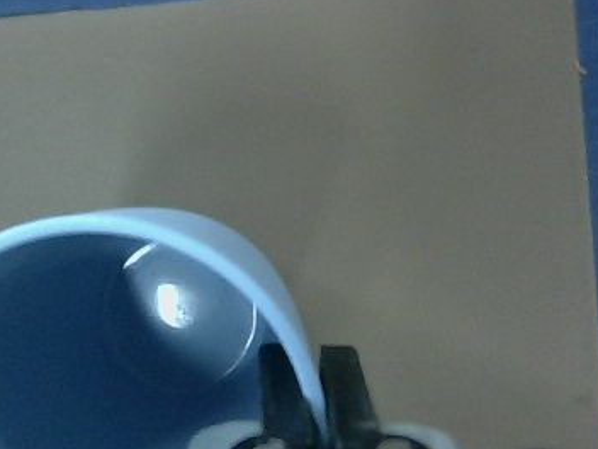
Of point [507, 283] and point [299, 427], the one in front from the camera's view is point [299, 427].
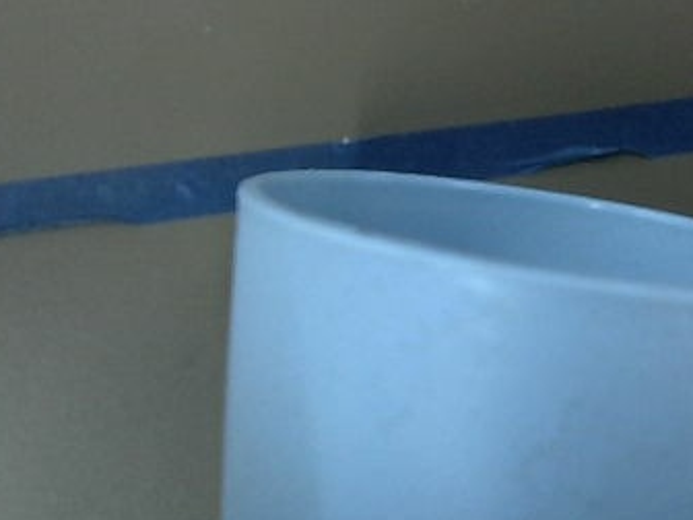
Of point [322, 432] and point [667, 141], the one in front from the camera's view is point [322, 432].
